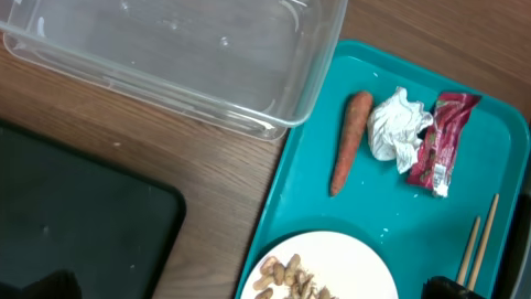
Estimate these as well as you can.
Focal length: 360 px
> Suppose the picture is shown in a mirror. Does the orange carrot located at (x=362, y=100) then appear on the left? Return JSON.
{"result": "yes"}
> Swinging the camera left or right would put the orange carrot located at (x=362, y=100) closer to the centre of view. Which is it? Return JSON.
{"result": "right"}
